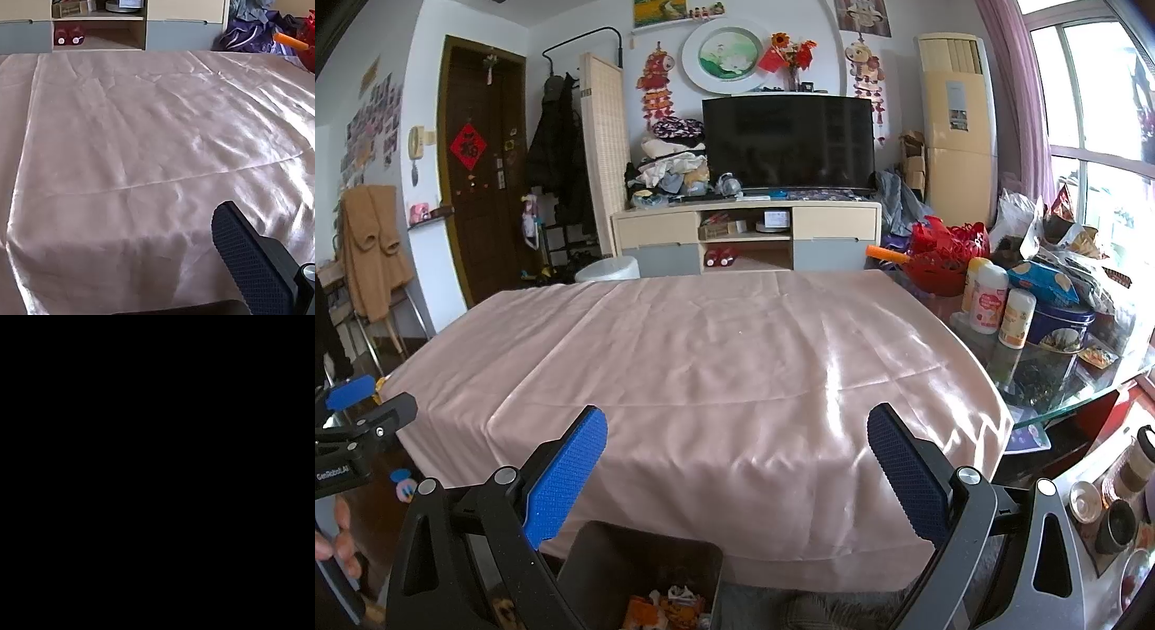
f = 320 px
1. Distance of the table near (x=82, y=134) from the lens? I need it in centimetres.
Depth: 40.3 cm.
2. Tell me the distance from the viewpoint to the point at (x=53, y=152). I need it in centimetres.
Around 36.3 cm.
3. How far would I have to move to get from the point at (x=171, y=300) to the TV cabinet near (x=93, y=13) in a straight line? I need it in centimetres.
162.5 cm
